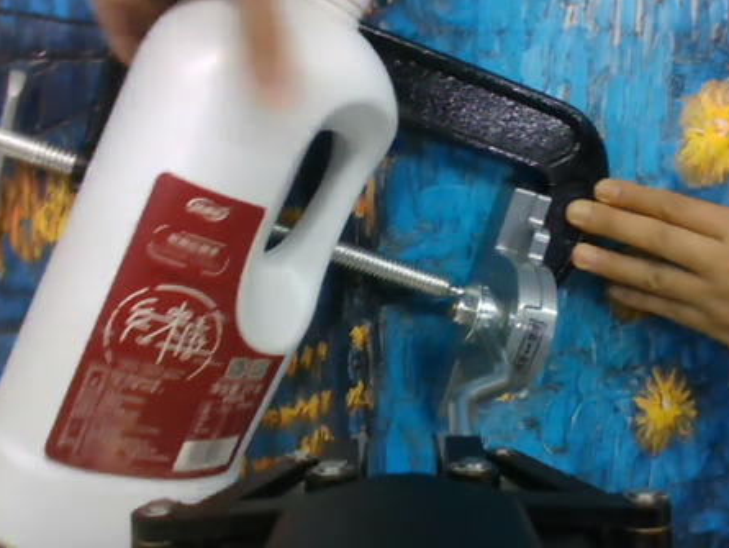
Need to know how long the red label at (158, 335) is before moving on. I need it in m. About 0.134 meters.
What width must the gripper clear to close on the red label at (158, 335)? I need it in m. I'd put it at 0.087 meters.
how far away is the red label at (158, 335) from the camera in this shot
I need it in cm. 31.4 centimeters from the camera.
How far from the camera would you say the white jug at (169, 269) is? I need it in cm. The camera is 30.7 centimeters from the white jug at (169, 269).
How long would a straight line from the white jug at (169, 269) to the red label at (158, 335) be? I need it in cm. ~3.0 centimeters
